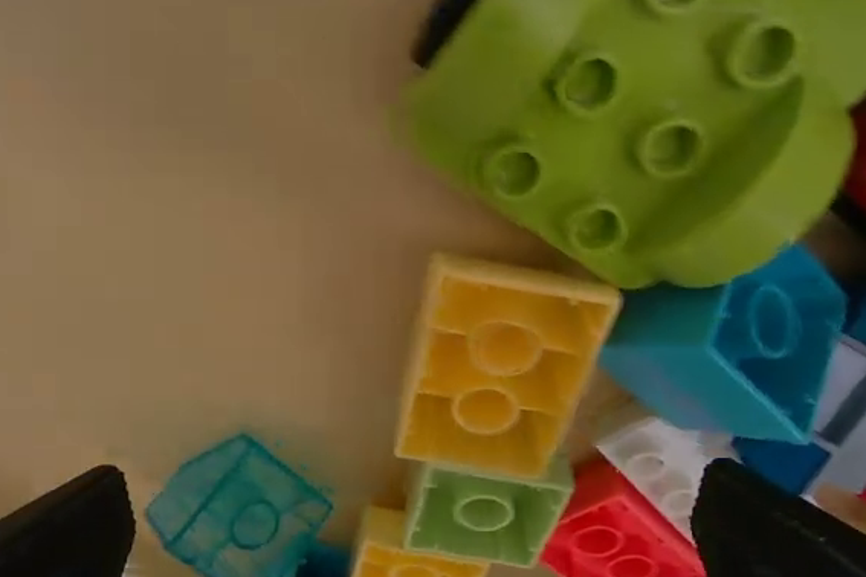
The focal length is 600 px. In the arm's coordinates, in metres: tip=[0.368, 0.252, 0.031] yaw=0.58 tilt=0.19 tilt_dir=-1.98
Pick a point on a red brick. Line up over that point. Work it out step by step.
Red brick: at (628, 550)
Where the gripper would land: (436, 381)
Offset right in the image ≈ 0.051 m
Offset up in the image ≈ -0.066 m
Image right, in the arm's axes = (cos(yaw), sin(yaw)) = (cos(0.58), sin(0.58)) = (0.836, 0.548)
Image up, in the arm's axes = (-sin(yaw), cos(yaw)) = (-0.548, 0.836)
Move = offset right × image right + offset up × image up = 0.051 × (0.836, 0.548) + (-0.066) × (-0.548, 0.836) = (0.079, -0.027) m
New position = tip + move = (0.368, 0.252) + (0.079, -0.027) = (0.447, 0.225) m
Length of the move = √(0.079² + (-0.027)²) = 0.083 m
Lined up already (within 0.02 m)? 0.083 ≥ 0.02, so no
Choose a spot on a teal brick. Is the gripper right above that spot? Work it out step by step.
Teal brick: at (240, 512)
Where the gripper would land: (436, 381)
Offset right in the image ≈ -0.052 m
Offset up in the image ≈ -0.058 m
Image right, in the arm's axes = (cos(yaw), sin(yaw)) = (cos(0.58), sin(0.58)) = (0.836, 0.548)
Image up, in the arm's axes = (-sin(yaw), cos(yaw)) = (-0.548, 0.836)
Move = offset right × image right + offset up × image up = -0.052 × (0.836, 0.548) + (-0.058) × (-0.548, 0.836) = (-0.012, -0.077) m
New position = tip + move = (0.368, 0.252) + (-0.012, -0.077) = (0.356, 0.175) m
Length of the move = √((-0.012)² + (-0.077)²) = 0.078 m
Lined up (within 0.02 m)? 0.078 ≥ 0.02, so no
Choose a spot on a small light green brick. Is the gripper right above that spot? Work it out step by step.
Small light green brick: at (486, 512)
Where the gripper would land: (436, 381)
Offset right in the image ≈ 0.012 m
Offset up in the image ≈ -0.042 m
Image right, in the arm's axes = (cos(yaw), sin(yaw)) = (cos(0.58), sin(0.58)) = (0.836, 0.548)
Image up, in the arm's axes = (-sin(yaw), cos(yaw)) = (-0.548, 0.836)
Move = offset right × image right + offset up × image up = 0.012 × (0.836, 0.548) + (-0.042) × (-0.548, 0.836) = (0.033, -0.029) m
New position = tip + move = (0.368, 0.252) + (0.033, -0.029) = (0.401, 0.223) m
Length of the move = √(0.033² + (-0.029)²) = 0.044 m
Lined up (within 0.02 m)? 0.044 ≥ 0.02, so no
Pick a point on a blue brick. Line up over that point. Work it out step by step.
Blue brick: at (735, 344)
Where the gripper would land: (436, 381)
Offset right in the image ≈ 0.052 m
Offset up in the image ≈ 0.016 m
Image right, in the arm's axes = (cos(yaw), sin(yaw)) = (cos(0.58), sin(0.58)) = (0.836, 0.548)
Image up, in the arm's axes = (-sin(yaw), cos(yaw)) = (-0.548, 0.836)
Move = offset right × image right + offset up × image up = 0.052 × (0.836, 0.548) + 0.016 × (-0.548, 0.836) = (0.035, 0.042) m
New position = tip + move = (0.368, 0.252) + (0.035, 0.042) = (0.403, 0.294) m
Length of the move = √(0.035² + 0.042²) = 0.055 m
Lined up already (within 0.02 m)? 0.055 ≥ 0.02, so no
